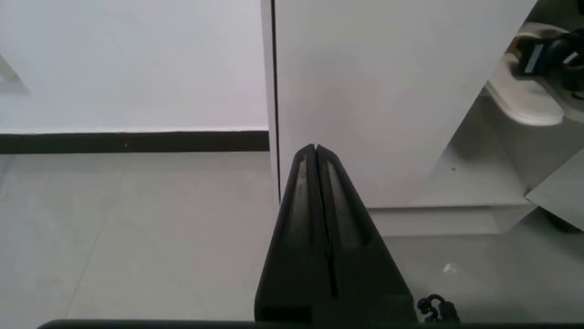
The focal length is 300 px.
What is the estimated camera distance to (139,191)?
0.57m

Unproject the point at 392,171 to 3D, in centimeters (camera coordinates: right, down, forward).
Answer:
(13.1, 0.3, 36.9)

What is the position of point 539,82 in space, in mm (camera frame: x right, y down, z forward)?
(273, -93, 312)

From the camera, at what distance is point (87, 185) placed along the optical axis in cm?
58.1

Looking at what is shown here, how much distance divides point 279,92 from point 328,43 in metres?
0.06

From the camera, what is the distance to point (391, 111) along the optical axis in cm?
29.3

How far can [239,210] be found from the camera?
55.4 cm

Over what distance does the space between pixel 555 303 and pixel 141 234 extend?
711 millimetres

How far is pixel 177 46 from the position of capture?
1.520ft

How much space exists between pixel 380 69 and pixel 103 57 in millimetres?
446

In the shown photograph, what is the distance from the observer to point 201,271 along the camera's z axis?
49.1cm

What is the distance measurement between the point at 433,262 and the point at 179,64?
0.55 metres

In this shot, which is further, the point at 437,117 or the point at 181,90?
the point at 181,90

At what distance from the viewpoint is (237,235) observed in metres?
0.53

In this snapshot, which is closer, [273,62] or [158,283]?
[273,62]

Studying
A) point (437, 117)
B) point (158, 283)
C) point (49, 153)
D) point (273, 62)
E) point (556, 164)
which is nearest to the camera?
point (273, 62)

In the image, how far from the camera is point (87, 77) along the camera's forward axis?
0.50 m

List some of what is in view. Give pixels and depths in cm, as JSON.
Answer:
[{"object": "floor", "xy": [137, 238], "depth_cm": 52.2}]
